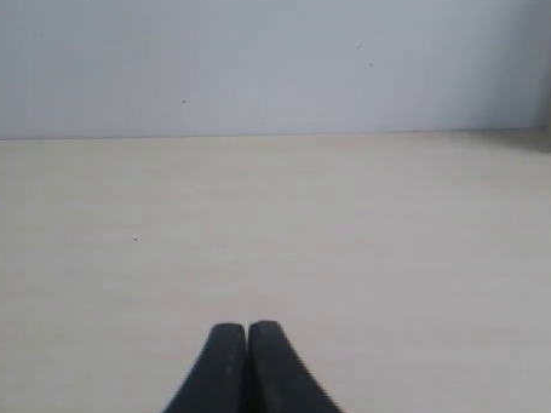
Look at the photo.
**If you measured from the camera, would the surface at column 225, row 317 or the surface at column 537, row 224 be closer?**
surface at column 225, row 317

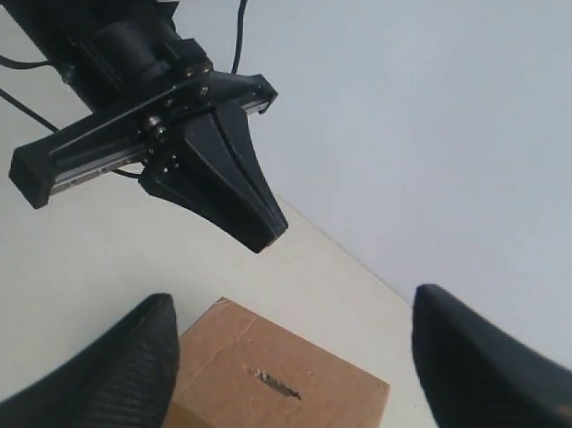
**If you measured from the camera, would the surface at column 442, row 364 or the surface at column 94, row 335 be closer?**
surface at column 442, row 364

